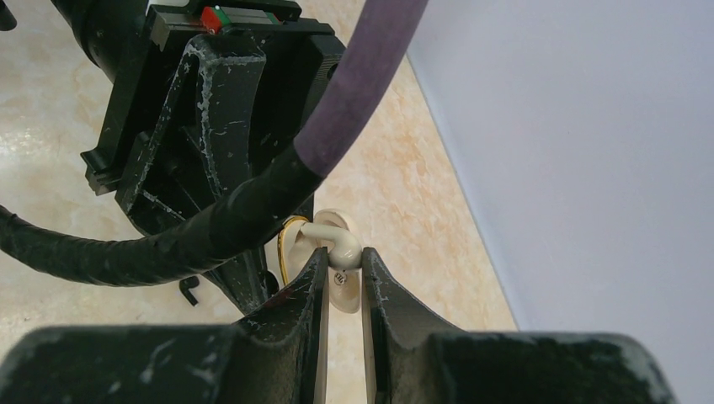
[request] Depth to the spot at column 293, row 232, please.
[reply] about 6.2 in
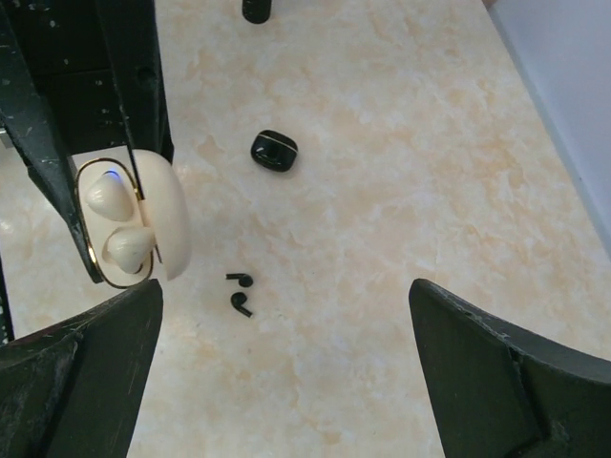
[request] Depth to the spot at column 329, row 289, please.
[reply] about 18.7 in
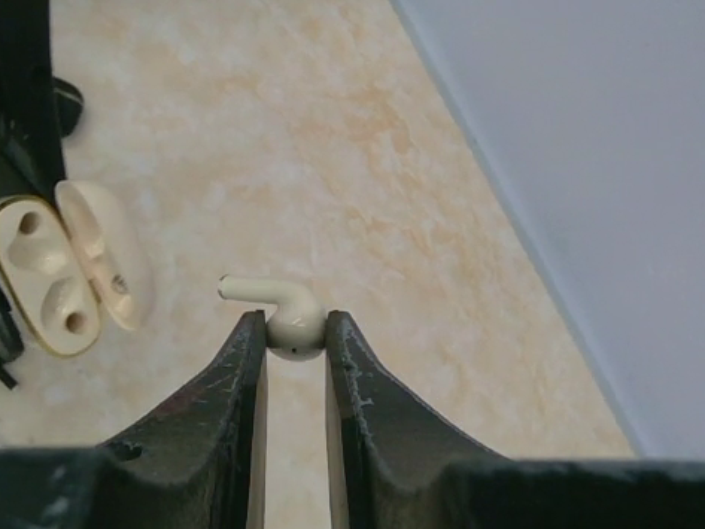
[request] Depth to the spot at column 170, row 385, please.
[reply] about 17.7 in
